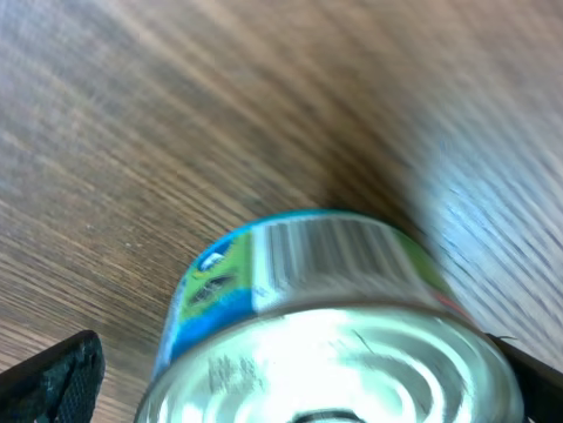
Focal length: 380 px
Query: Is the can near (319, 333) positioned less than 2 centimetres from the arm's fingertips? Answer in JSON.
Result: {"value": false}
